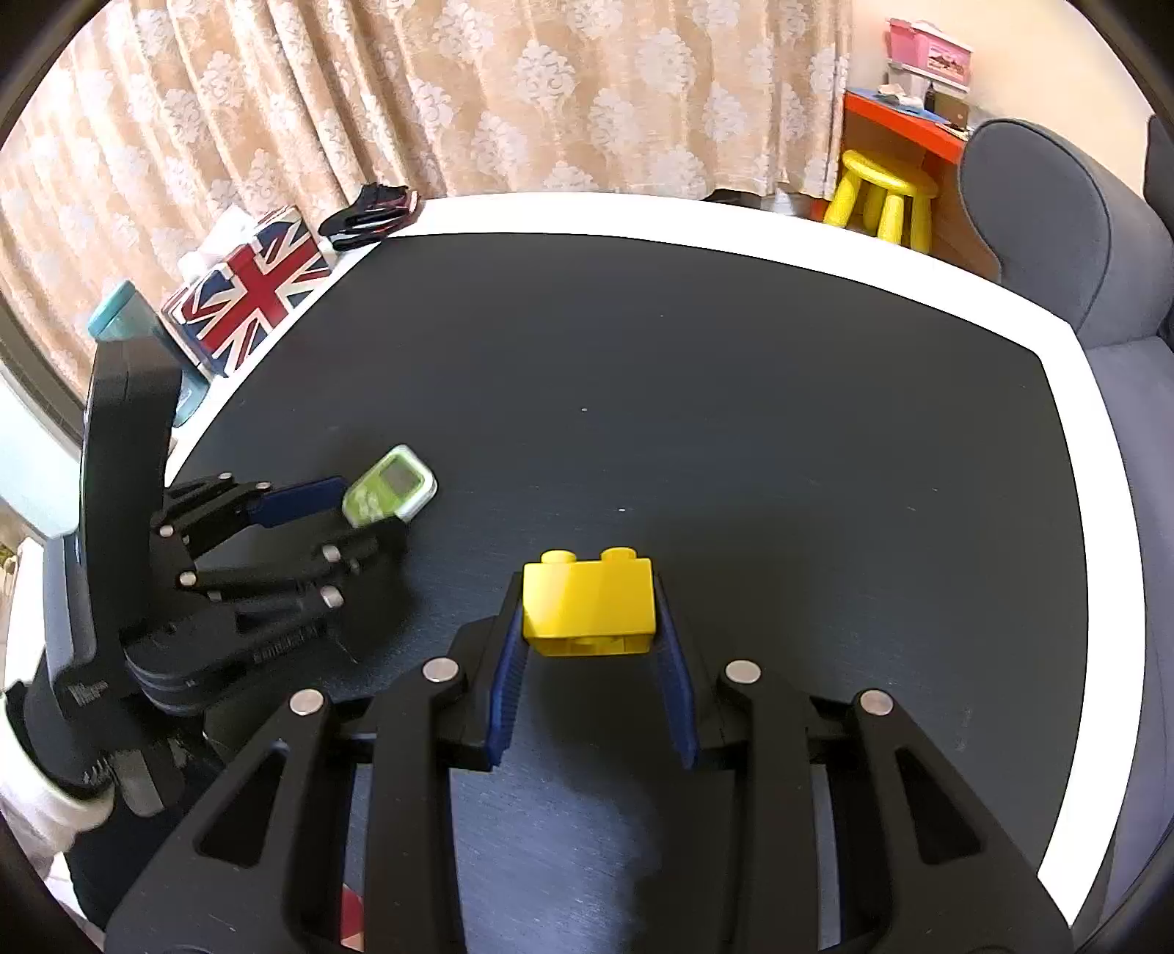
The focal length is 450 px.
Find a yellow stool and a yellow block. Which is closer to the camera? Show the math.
Yellow stool: at (890, 180), depth ~ 76.7 cm
Yellow block: at (593, 607), depth ~ 10.3 cm
Depths: 10.3 < 76.7
Closer to the camera: yellow block
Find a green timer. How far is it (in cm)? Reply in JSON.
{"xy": [397, 485], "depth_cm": 21.7}
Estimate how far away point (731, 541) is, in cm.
18.1
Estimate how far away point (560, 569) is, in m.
0.109
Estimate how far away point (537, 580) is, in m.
0.108
